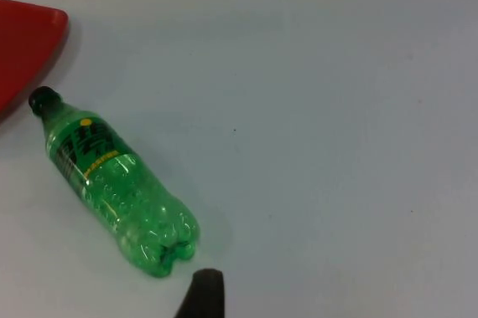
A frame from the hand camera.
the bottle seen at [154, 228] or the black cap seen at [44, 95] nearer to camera the bottle
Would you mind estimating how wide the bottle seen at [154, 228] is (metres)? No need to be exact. 0.06 m
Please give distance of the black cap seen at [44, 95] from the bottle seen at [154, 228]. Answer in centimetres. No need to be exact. 21 cm
